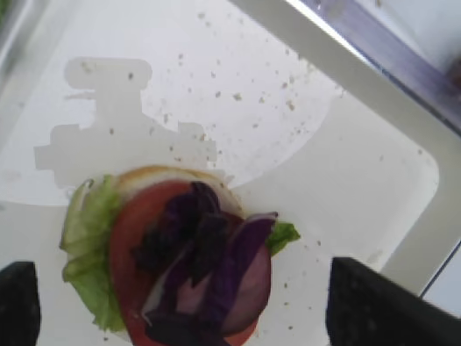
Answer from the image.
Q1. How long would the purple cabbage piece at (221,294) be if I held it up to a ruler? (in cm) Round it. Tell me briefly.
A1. My estimate is 5 centimetres.

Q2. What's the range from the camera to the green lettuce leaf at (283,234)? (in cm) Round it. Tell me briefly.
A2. 21 centimetres.

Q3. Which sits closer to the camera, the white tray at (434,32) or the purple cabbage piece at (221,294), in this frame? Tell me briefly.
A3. It's the purple cabbage piece.

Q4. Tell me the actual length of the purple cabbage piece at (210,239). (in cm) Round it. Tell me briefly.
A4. About 3 centimetres.

